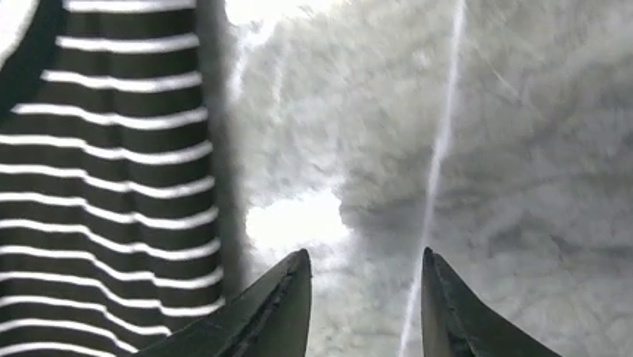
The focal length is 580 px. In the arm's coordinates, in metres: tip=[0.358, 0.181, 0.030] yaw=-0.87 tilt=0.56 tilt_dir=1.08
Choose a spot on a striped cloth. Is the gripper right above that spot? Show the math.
Striped cloth: pixel (59, 232)
Going straight down, the gripper lands at: (379, 240)
Error right in the picture ≈ -0.104 m
Error up in the picture ≈ -0.005 m
Picture right, in the arm's axes = (cos(yaw), sin(yaw)) = (cos(-0.87), sin(-0.87)) = (0.645, -0.764)
Picture up, in the arm's axes = (-sin(yaw), cos(yaw)) = (0.764, 0.645)
Move = error right × picture right + error up × picture up = -0.104 × (0.645, -0.764) + (-0.005) × (0.764, 0.645) = (-0.071, 0.076) m
Target = tip + move = (0.358, 0.181) + (-0.071, 0.076) = (0.287, 0.257) m
Length of the move = √((-0.071)² + 0.076²) = 0.104 m
Lined up (within 0.02 m)? 0.104 ≥ 0.02, so no
